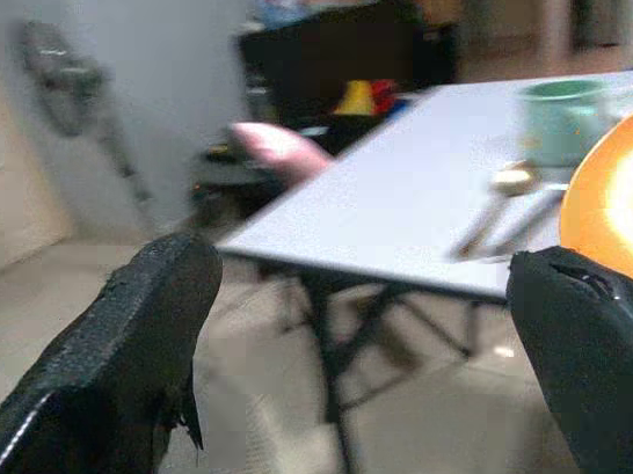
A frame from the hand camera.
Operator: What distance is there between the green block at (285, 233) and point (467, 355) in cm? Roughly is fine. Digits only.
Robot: not in frame
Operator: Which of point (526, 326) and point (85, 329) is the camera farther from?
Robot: point (526, 326)
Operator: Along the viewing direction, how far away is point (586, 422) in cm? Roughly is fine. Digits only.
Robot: 7
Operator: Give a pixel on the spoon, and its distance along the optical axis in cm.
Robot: (504, 183), 47 cm
